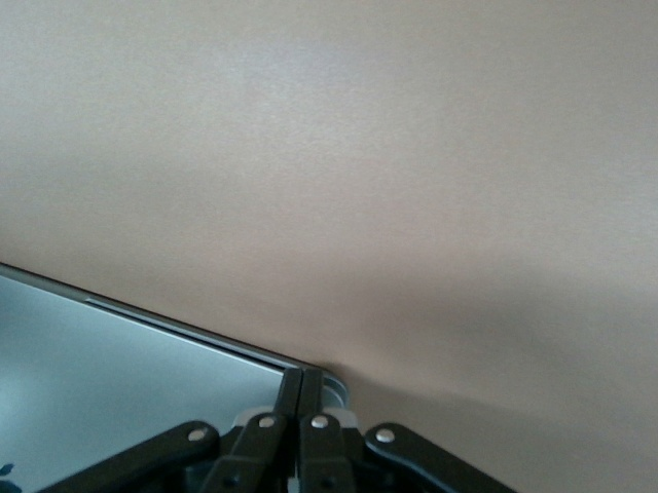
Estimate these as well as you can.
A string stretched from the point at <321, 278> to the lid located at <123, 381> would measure 0.104 m.
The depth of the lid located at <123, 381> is 0.182 m.
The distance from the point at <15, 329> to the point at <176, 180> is 0.106 m.
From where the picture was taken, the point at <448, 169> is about 0.161 m away.
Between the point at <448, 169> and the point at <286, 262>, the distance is 0.078 m.
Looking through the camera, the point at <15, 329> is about 0.187 m away.
